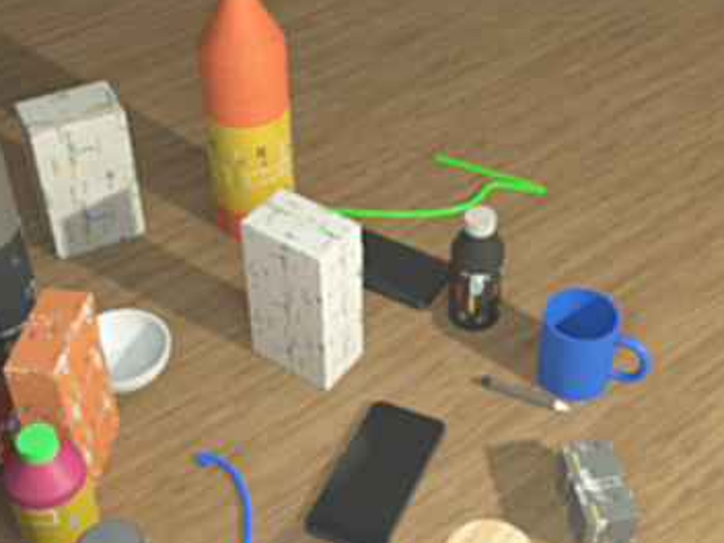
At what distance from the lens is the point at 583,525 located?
1021 mm

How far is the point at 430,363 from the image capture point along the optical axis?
47.62 inches

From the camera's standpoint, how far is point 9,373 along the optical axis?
98.6 centimetres

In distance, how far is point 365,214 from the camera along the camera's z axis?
4.486 ft

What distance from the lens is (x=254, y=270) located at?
1.138 metres

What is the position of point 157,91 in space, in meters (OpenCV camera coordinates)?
(-0.260, -0.229, 1.547)

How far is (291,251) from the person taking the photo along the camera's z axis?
1.084 meters

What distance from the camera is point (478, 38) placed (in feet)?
5.362

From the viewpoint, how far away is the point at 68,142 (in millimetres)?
1233
